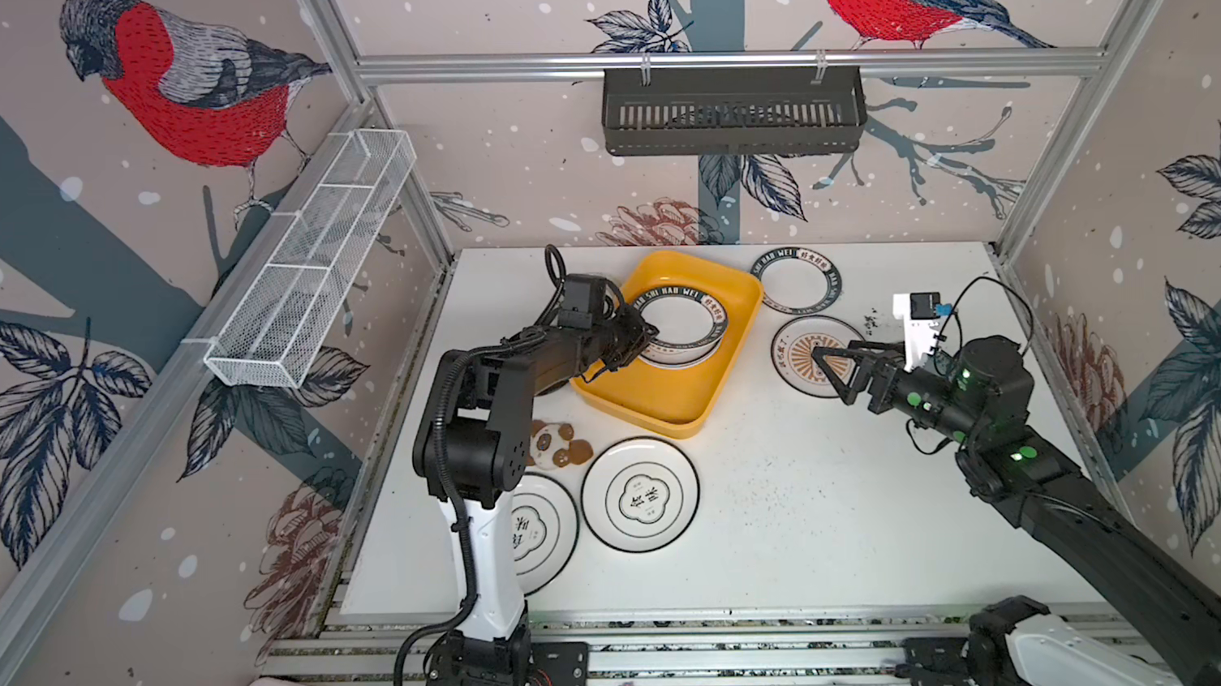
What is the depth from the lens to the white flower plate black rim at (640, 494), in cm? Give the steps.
Edges: (598, 536), (682, 452)
True size ≈ 17.3 cm
Apparent size = √((682 − 598)² + (536 − 452)²) = 119 px
Focal length ≈ 590 px
Distance from the camera = focal length × true size / apparent size = 590 × 17.3 / 119 = 85.8 cm
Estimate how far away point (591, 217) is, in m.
1.21
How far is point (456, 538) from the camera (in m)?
0.57
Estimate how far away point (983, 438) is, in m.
0.59
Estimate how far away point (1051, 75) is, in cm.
97.0
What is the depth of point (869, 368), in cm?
65.1
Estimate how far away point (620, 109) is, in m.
0.95
